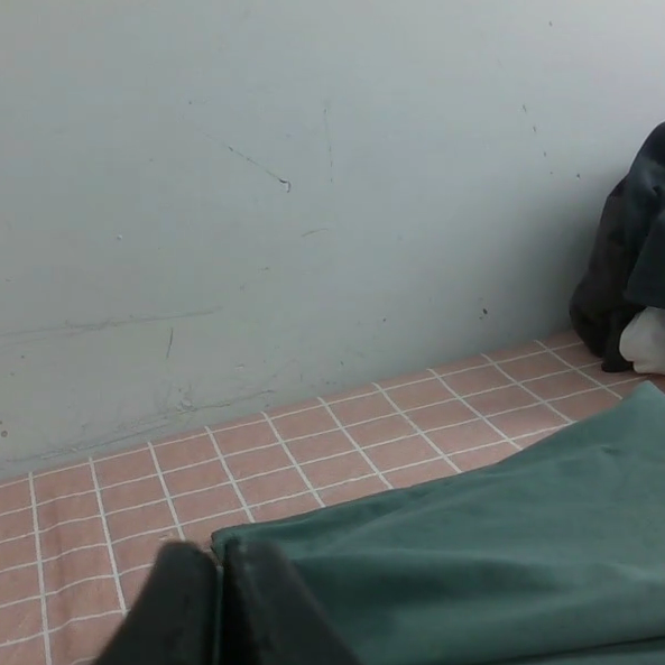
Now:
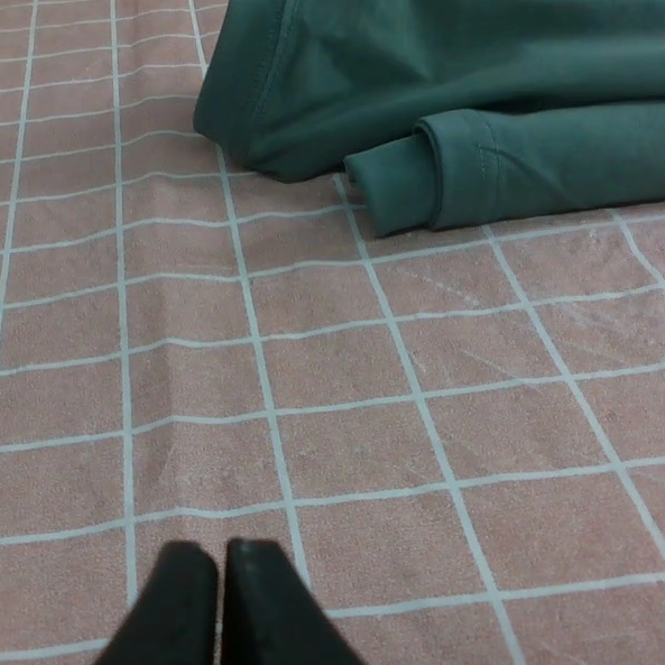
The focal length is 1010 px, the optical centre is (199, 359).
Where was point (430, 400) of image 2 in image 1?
out of view
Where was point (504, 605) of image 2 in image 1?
out of view
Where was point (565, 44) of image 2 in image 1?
[425, 610]
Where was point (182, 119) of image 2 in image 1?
out of view
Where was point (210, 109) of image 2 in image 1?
out of view
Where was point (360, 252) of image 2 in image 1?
out of view
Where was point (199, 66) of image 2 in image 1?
[119, 615]
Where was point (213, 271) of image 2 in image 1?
out of view
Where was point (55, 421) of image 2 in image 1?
out of view
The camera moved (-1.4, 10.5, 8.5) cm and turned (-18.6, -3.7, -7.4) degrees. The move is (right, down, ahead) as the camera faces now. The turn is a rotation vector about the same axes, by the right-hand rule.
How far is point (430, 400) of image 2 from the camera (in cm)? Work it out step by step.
Same point in image 1: out of view, so can't triangulate
Depth by eye ≈ 32.9 cm
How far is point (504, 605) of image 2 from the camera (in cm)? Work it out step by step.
Same point in image 1: out of view, so can't triangulate
Depth by eye ≈ 26.7 cm
